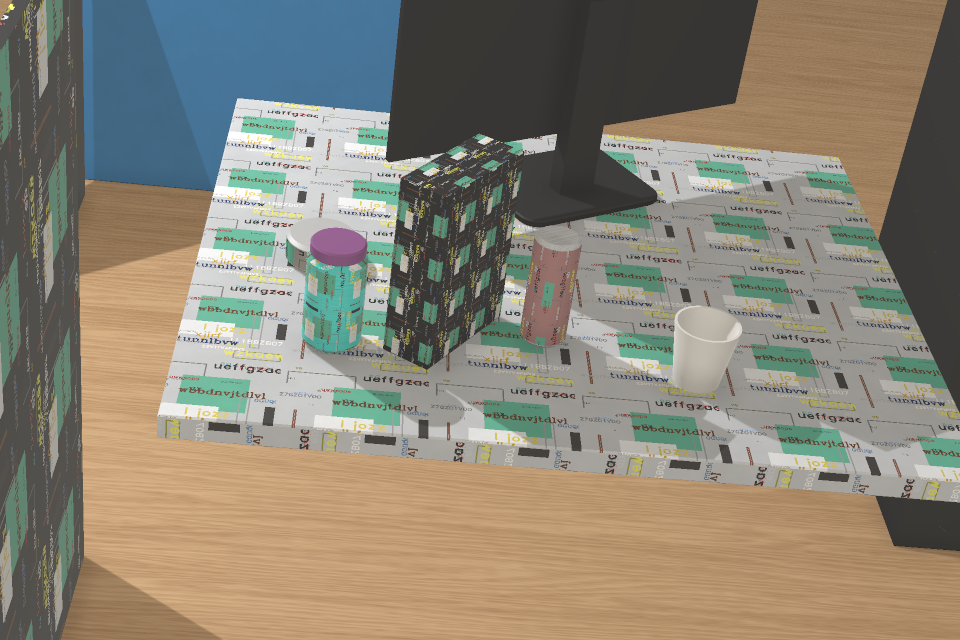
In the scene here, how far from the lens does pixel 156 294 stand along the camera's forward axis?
3460mm

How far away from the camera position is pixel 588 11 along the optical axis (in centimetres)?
198.4

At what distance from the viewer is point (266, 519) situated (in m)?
2.87

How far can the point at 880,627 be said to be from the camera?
111.19 inches

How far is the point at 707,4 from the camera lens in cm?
212.3

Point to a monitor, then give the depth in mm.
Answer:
(560, 85), 2056 mm

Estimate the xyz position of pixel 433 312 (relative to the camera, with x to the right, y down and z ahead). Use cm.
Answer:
(-5.0, -0.8, 171.1)

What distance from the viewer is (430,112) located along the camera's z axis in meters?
1.96

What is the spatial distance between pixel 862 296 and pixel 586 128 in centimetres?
41.3

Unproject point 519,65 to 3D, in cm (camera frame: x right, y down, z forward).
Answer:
(4.9, -31.9, 200.2)

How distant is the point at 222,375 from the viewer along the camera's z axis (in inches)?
66.78

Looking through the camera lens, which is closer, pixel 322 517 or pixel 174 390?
pixel 174 390

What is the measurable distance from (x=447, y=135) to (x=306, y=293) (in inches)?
14.41

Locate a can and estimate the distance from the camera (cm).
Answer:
(550, 286), 176.9 cm

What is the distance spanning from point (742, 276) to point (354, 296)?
1.804ft

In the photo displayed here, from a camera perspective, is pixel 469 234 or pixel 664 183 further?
pixel 664 183

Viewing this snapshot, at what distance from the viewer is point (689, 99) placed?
7.209 feet

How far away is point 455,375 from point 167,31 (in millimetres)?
2149

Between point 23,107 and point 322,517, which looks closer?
point 23,107
